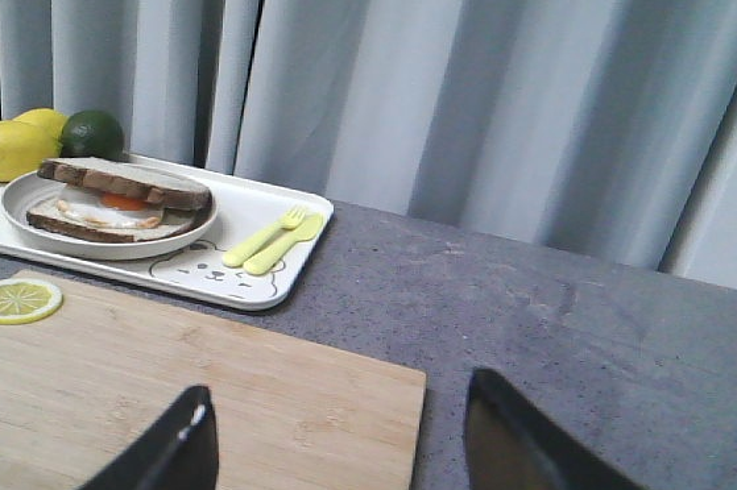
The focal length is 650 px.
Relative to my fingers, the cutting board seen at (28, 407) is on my left.
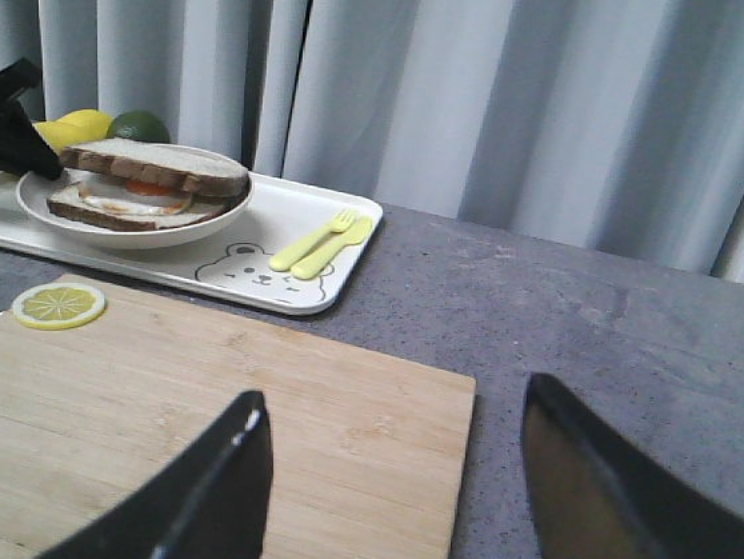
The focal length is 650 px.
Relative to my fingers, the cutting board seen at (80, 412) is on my left.
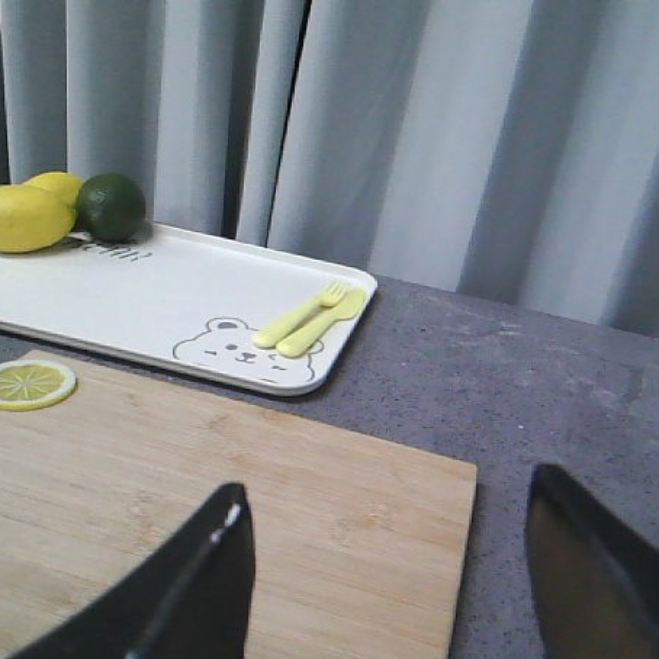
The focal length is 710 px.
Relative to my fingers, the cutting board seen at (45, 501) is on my left.
